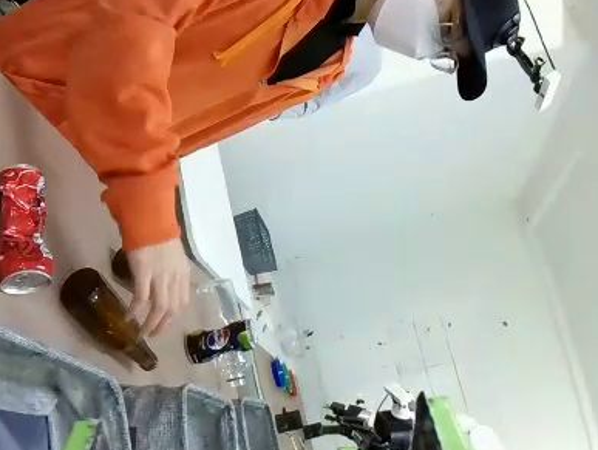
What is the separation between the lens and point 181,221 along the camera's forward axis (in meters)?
1.362

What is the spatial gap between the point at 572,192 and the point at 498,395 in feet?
4.604

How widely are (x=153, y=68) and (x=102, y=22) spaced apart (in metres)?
0.086

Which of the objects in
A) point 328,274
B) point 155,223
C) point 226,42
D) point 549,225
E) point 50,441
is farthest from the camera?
point 328,274

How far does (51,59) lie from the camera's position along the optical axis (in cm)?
66.9

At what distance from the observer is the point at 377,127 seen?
9.349ft

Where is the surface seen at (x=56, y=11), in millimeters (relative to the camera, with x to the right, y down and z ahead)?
(-314, -291, 660)

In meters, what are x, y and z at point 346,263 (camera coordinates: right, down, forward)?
(0.332, 0.263, 3.847)

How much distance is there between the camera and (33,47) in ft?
2.170

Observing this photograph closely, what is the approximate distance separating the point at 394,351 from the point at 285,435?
4.774ft

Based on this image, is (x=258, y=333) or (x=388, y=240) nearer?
(x=258, y=333)

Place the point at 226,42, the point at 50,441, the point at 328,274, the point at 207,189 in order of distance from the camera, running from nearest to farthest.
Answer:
the point at 50,441, the point at 226,42, the point at 207,189, the point at 328,274

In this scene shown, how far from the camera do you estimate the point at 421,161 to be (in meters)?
3.149

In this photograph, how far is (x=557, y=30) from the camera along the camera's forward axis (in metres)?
2.470

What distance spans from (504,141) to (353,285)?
1.414m

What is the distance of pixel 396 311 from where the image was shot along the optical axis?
12.125 feet

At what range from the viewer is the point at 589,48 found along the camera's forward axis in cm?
225.9

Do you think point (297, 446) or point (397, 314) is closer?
point (297, 446)

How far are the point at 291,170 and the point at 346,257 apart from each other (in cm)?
101.1

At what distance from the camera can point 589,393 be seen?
3237 millimetres

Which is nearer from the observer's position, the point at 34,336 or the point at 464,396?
the point at 34,336

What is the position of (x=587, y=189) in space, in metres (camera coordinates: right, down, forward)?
(1.547, -0.213, 2.727)

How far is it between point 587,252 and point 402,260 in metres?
1.297
